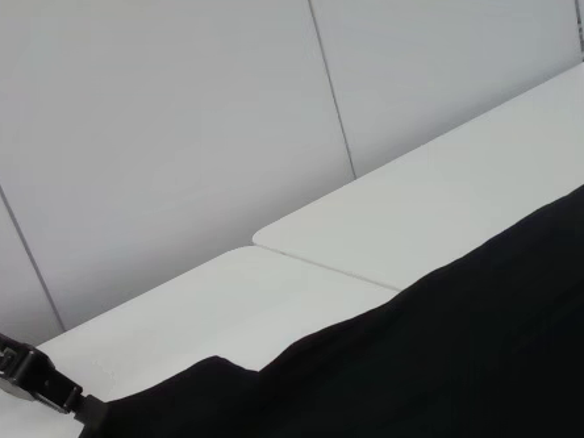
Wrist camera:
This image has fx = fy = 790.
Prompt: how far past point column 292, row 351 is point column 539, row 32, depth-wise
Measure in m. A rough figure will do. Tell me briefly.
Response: Point column 539, row 32 is 0.45 m farther back.

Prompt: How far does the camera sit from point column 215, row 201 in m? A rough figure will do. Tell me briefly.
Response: Depth: 0.89 m.

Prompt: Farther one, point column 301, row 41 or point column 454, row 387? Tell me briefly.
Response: The farther one is point column 301, row 41.

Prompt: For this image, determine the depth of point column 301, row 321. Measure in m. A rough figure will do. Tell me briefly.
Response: 0.64 m or so.

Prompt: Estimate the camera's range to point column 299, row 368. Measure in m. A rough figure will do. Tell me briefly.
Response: Around 0.56 m.

